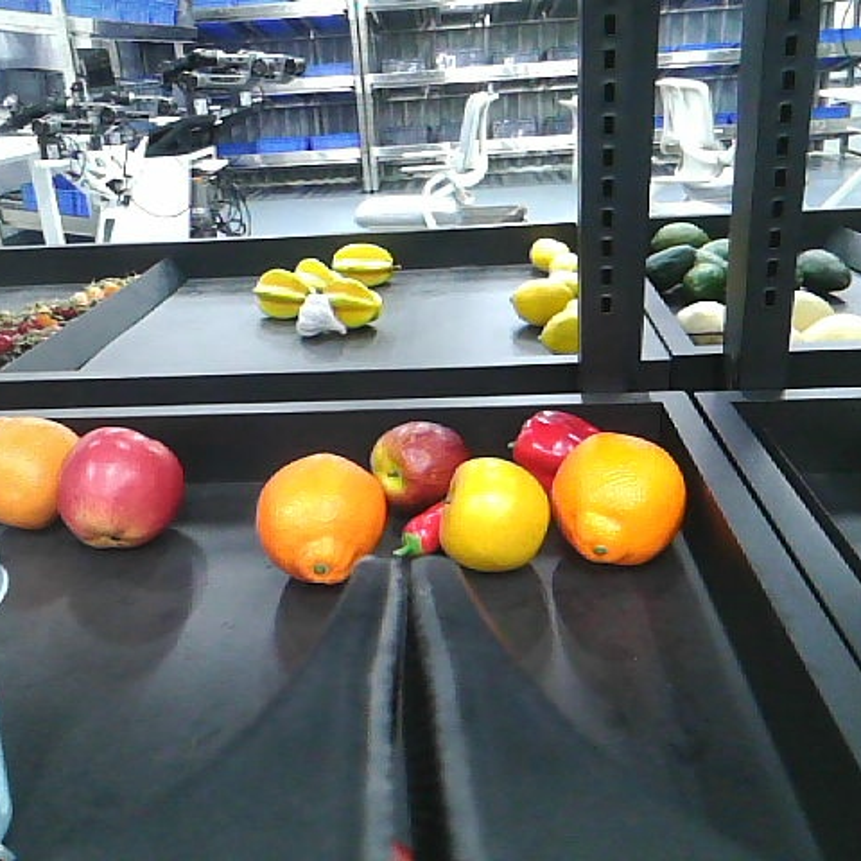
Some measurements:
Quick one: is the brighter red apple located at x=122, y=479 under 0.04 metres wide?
no
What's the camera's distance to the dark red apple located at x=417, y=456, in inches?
Maybe 27.4 inches.
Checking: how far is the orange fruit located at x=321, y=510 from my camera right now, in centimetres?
Roughly 60.7 centimetres from the viewpoint.
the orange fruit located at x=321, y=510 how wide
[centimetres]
8.9 centimetres, roughly.
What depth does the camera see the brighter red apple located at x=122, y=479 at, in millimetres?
About 674 millimetres from the camera.
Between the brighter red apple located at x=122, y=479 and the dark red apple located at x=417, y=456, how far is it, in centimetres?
approx 22.4 centimetres
